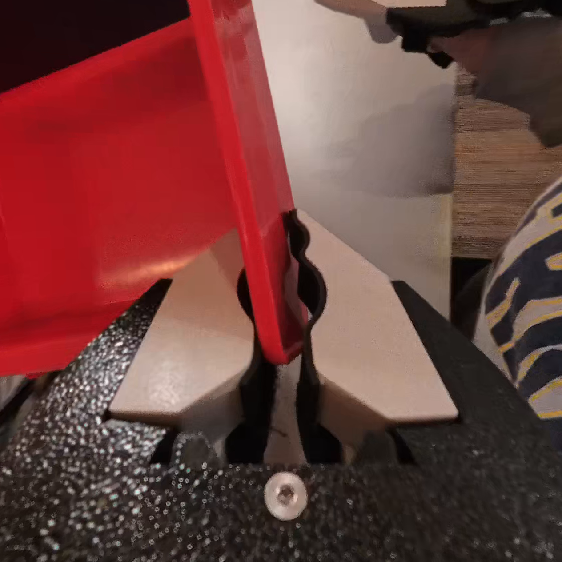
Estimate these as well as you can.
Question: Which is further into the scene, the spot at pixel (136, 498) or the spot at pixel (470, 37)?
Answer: the spot at pixel (470, 37)

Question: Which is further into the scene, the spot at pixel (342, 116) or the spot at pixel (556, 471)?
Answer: the spot at pixel (342, 116)

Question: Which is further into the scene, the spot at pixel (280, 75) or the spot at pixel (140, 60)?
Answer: the spot at pixel (280, 75)

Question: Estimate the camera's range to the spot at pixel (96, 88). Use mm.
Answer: 191 millimetres

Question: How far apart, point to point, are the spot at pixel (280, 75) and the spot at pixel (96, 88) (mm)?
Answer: 325 millimetres

